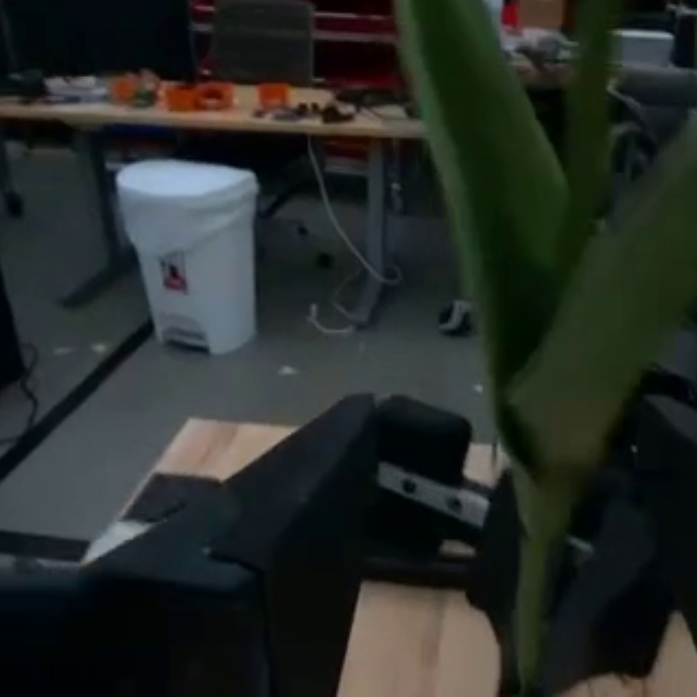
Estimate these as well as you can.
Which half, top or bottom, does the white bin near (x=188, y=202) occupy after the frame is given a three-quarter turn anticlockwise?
Top.
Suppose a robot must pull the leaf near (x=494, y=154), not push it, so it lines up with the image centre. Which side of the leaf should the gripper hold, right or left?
Left.
